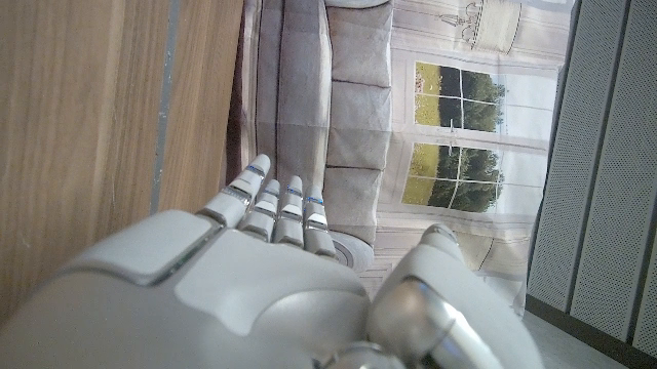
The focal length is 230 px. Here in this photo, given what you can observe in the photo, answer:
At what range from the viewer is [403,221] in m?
0.635

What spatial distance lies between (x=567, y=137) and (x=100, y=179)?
1.721 meters

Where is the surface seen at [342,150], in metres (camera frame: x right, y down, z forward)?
(0.027, -0.097, 0.566)

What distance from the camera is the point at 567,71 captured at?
118.0cm

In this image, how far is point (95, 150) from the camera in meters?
0.184

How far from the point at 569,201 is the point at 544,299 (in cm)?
52.0

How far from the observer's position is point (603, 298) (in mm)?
1035

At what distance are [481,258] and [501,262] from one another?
6.0cm

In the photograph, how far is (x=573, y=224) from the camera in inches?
44.69

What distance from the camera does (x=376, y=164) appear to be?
583 millimetres

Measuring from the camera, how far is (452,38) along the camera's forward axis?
599 mm

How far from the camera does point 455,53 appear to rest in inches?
23.73

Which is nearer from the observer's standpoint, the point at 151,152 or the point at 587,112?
the point at 151,152

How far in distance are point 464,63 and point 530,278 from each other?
52.76 inches

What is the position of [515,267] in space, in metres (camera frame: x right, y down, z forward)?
(0.551, 0.206, 0.681)

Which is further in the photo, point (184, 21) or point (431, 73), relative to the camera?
point (431, 73)

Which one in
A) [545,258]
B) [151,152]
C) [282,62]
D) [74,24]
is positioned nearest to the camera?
[74,24]

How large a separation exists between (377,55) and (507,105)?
1.234 ft

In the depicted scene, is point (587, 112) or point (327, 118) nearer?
point (327, 118)

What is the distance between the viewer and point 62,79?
150 mm

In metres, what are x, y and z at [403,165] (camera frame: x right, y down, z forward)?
(0.185, -0.064, 0.583)

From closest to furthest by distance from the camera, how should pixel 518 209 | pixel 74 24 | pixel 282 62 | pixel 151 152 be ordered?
pixel 74 24 < pixel 151 152 < pixel 282 62 < pixel 518 209

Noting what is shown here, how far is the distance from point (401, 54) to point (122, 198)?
61.8 cm
